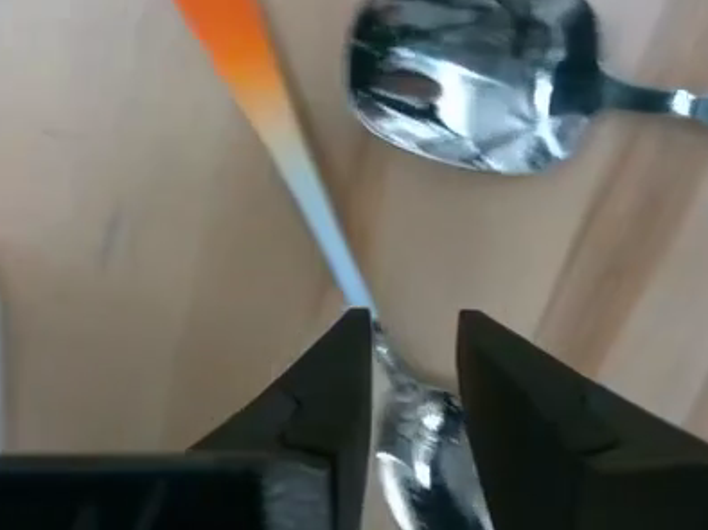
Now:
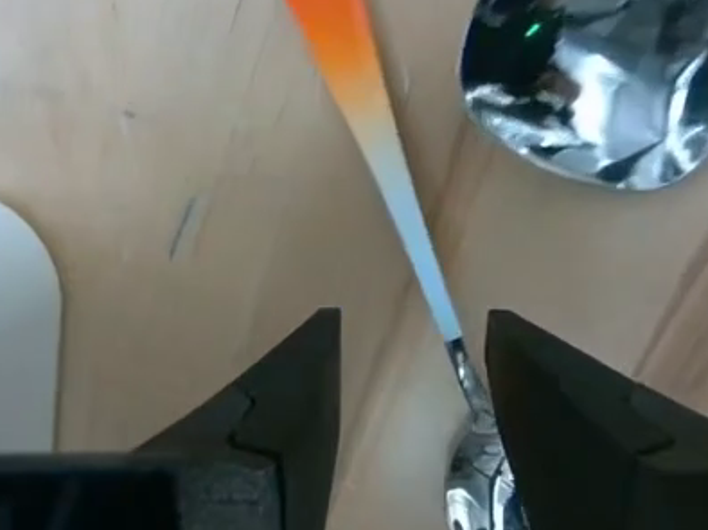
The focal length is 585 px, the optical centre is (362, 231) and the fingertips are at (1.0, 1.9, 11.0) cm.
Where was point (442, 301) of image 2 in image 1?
[357, 286]
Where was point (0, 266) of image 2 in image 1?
out of view
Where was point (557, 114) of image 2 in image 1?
[432, 112]
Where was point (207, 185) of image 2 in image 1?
[131, 196]
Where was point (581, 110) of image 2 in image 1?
[449, 108]
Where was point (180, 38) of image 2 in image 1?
[91, 59]
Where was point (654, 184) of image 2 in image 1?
[530, 168]
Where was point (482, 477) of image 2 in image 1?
[404, 440]
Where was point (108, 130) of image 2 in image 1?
[30, 149]
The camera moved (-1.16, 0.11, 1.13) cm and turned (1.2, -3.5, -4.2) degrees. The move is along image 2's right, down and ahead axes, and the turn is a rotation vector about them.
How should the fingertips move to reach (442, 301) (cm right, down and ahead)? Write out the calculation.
In image 1: (357, 286)
Lens distortion: small
Corrected for the turn = (357, 286) rotated by (-1.2, 3.5, 4.2) degrees = (388, 299)
Parallax in x = 388 - 442 = -54 px
Pixels from centre = 388 - 362 = 26 px
Depth = (focal length × move right - pixels from centre × move ahead) / parallax = (585 × (-1.16) - 26 × 1.13) / (-54) = (-678.6 - 29.38) / (-54) = -707.98 / (-54) = 13.1 cm
Right of the camera = (x - centre x) × depth / focal length = (442 - 362) × 13.1 / 585 = 1.8 cm
Down from the camera = (y - centre y) × depth / focal length = (301 - 231) × 13.1 / 585 = 1.6 cm
Offset = (right, down, depth) - fingertips = (1.8, 1.6, 13.1) - (1.0, 1.9, 11.0) = (0.8, -0.3, 2.1) cm
Would closing now pinch that exact spot? no
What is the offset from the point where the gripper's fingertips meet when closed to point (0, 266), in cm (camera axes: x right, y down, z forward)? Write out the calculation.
In image 1: out of view, so can't triangulate
Depth ≈ 13.5 cm
Right of the camera = (x - centre x) × depth / focal length = (0 - 362) × 13.5 / 585 = -8.4 cm
Down from the camera = (y - centre y) × depth / focal length = (266 - 231) × 13.5 / 585 = 0.8 cm
Offset = (right, down, depth) - fingertips = (-8.4, 0.8, 13.5) - (1.0, 1.9, 11.0) = (-9.4, -1.1, 2.5) cm
Would closing now pinch that exact spot? no
